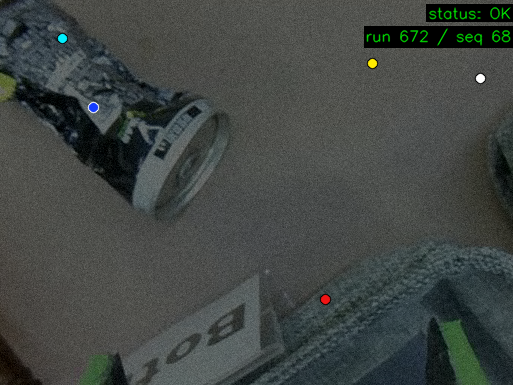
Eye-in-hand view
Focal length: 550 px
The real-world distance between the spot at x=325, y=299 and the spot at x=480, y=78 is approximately one hundred thirty-one millimetres.
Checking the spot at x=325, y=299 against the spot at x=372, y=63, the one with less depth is the spot at x=325, y=299.
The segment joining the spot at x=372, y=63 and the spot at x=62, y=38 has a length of one hundred forty-six millimetres.
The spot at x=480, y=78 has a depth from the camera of two hundred forty-five millimetres.
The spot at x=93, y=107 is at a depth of two hundred eighteen millimetres.
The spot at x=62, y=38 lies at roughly two hundred thirty-two millimetres from the camera.
